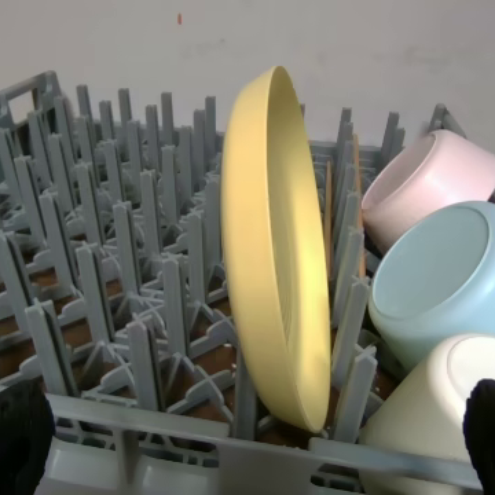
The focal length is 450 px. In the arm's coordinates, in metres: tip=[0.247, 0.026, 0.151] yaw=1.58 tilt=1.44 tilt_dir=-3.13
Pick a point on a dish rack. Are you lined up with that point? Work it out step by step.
Dish rack: pixel (33, 255)
Going straight down, the gripper lands: below the picture
Error right in the picture ≈ -0.188 m
Error up in the picture ≈ 0.264 m
Picture right, in the arm's axes = (cos(yaw), sin(yaw)) = (cos(1.58), sin(1.58)) = (-0.009, 1.000)
Picture up, in the arm's axes = (-sin(yaw), cos(yaw)) = (-1.000, -0.009)
Move = error right × picture right + error up × picture up = -0.188 × (-0.009, 1.000) + 0.264 × (-1.000, -0.009) = (-0.262, -0.190) m
New position = tip + move = (0.247, 0.026) + (-0.262, -0.190) = (-0.015, -0.164) m
Distance to move = √((-0.262)² + (-0.190)²) = 0.324 m
Lined up (within 0.02 m)? 0.324 ≥ 0.02, so no
